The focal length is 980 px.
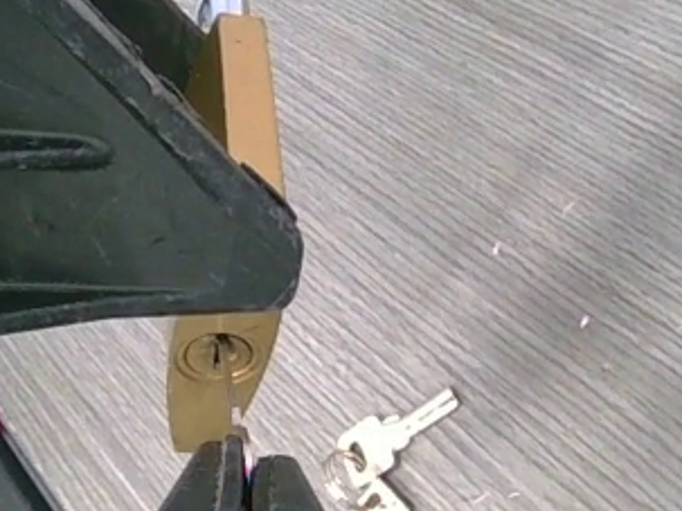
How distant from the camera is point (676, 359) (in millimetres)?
247

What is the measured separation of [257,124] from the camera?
0.16 metres

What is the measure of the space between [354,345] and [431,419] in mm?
38

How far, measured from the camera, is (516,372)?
0.885 ft

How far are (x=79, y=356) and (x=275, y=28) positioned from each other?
0.15 m

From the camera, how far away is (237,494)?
0.394 feet

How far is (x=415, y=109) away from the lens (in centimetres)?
31.3

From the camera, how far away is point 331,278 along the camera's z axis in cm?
31.5

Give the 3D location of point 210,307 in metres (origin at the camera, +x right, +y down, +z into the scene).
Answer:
(-0.019, 0.008, 0.142)

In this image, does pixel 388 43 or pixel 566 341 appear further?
pixel 388 43

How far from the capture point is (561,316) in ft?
0.88

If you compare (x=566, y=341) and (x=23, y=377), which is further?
(x=23, y=377)

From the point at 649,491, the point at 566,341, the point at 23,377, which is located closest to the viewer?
the point at 649,491

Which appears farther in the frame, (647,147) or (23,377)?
(23,377)

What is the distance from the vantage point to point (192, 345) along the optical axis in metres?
0.16

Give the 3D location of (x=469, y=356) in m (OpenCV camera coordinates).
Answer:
(0.036, 0.029, 0.280)

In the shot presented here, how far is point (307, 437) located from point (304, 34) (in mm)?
140

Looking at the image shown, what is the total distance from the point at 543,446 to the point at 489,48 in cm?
12.0

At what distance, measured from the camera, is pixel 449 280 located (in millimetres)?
290

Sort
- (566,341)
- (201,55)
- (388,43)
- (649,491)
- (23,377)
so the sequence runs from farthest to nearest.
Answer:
(23,377) > (388,43) > (566,341) > (649,491) > (201,55)

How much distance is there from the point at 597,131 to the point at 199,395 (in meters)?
0.15

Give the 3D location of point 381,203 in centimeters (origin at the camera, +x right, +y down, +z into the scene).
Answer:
(1.2, -1.5, 31.0)
